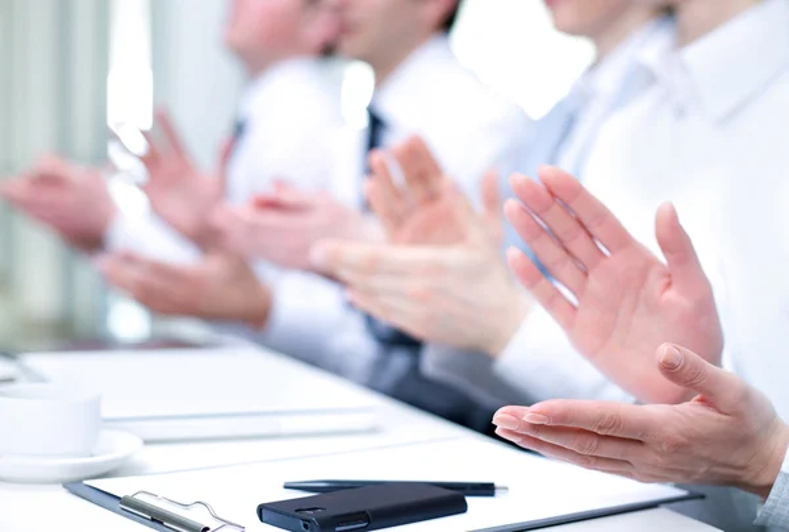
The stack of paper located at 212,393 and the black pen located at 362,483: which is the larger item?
Of the two objects, the stack of paper located at 212,393 and the black pen located at 362,483, the larger is the stack of paper.
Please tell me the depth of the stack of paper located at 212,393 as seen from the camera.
The z-distance from the camera to the stack of paper located at 212,393 is 1.2 m.
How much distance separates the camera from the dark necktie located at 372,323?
The camera is separated from the dark necktie located at 372,323 by 1.7 m.
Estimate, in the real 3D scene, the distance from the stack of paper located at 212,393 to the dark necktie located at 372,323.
A straight line from the stack of paper located at 212,393 to the dark necktie located at 372,323 would be 0.5 m long.
